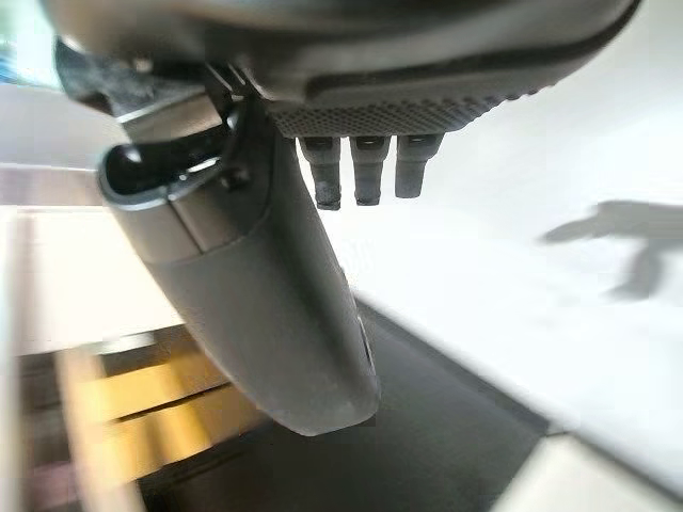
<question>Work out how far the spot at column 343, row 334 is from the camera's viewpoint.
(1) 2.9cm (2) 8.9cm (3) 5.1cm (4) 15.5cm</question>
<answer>(2)</answer>
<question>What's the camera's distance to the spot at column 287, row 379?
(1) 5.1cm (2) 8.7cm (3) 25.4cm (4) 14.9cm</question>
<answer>(2)</answer>
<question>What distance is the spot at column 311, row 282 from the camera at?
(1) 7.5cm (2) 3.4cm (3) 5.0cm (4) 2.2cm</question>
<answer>(1)</answer>
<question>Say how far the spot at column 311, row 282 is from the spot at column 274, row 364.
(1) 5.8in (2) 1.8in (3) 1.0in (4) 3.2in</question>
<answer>(3)</answer>
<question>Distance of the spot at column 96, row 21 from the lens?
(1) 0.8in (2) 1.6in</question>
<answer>(2)</answer>
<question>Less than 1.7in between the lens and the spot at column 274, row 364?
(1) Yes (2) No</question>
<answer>(2)</answer>
